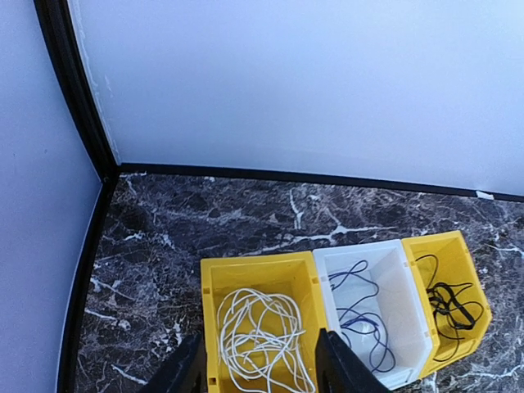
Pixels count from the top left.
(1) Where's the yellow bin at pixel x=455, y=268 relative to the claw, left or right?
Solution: right
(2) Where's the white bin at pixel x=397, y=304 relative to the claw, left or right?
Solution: right
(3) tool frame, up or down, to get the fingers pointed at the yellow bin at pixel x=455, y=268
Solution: down
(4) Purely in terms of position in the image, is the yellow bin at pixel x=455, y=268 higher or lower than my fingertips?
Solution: higher
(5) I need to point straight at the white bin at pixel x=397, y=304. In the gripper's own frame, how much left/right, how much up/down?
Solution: 17.4 cm to the right and 15.7 cm down
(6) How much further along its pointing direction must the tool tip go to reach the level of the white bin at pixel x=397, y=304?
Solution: roughly 16.0 cm
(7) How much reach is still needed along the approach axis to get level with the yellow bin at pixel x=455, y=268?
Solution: roughly 19.6 cm
